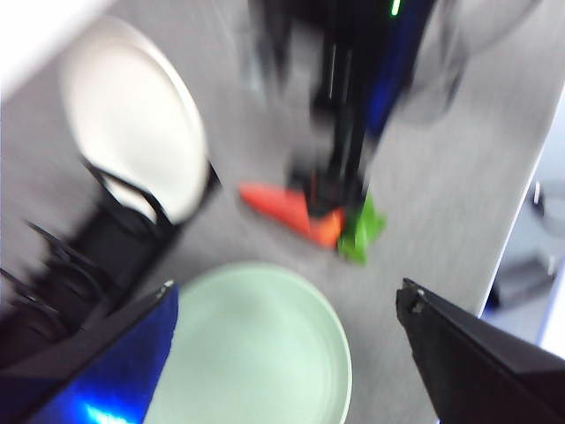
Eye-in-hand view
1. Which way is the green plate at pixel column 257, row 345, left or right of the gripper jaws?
left
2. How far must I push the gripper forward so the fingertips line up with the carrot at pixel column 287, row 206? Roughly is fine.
30cm
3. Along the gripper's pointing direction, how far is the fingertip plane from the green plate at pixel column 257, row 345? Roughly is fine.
21cm
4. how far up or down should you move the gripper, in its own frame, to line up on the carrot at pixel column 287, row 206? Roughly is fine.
down by 8cm
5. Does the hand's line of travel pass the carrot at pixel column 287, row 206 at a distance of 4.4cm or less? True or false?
false
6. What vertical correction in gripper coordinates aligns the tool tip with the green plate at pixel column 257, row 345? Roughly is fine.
down by 19cm
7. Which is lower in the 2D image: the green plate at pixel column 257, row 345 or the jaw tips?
the green plate at pixel column 257, row 345
